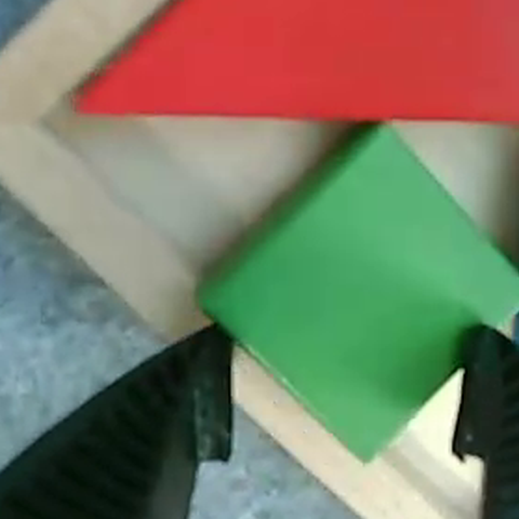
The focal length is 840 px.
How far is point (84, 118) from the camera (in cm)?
11.6
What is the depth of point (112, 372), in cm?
13.0
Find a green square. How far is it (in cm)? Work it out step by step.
Pixel: (354, 292)
Opposite edges: (280, 378), (455, 203)
Size in the image = √((455 - 280)² + (378 - 203)²) = 247 px
Actual size ≈ 3.5 cm
Depth = focal length × actual size / size in the image = 840 × 3.5 / 247 = 11.9 cm
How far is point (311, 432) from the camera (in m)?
0.133
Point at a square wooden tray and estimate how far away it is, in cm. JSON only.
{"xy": [147, 196], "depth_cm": 11.9}
